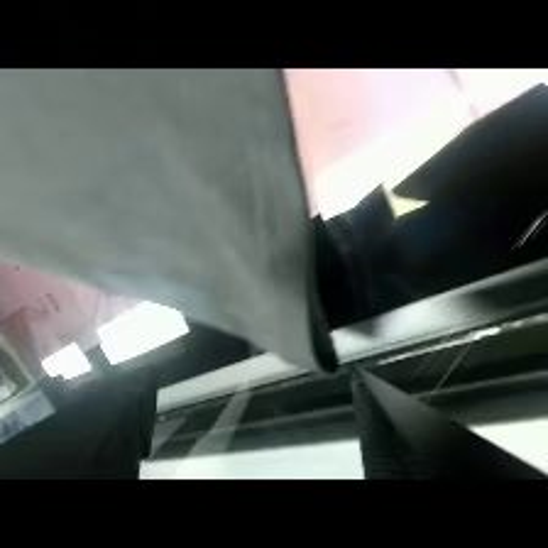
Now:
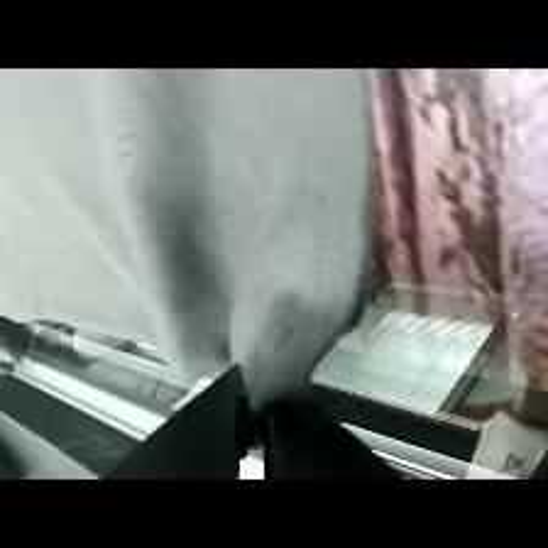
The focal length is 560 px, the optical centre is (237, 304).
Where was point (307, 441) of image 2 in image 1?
on the gripper
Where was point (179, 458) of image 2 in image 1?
on the gripper
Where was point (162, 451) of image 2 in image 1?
on the gripper
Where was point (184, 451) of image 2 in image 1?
on the gripper
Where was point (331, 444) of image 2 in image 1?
on the gripper
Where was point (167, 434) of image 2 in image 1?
on the gripper
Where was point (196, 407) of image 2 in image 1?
on the gripper
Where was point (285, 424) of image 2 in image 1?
on the gripper
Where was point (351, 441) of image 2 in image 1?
on the gripper
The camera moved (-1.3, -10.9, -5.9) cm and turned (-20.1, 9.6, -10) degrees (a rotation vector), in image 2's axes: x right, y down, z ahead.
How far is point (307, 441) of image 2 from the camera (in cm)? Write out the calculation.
Same point in image 1: it moves with the camera, so can't triangulate
Estimated depth ≈ 11.4 cm
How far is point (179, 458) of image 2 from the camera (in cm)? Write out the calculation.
Same point in image 1: it moves with the camera, so can't triangulate
Estimated depth ≈ 10.3 cm
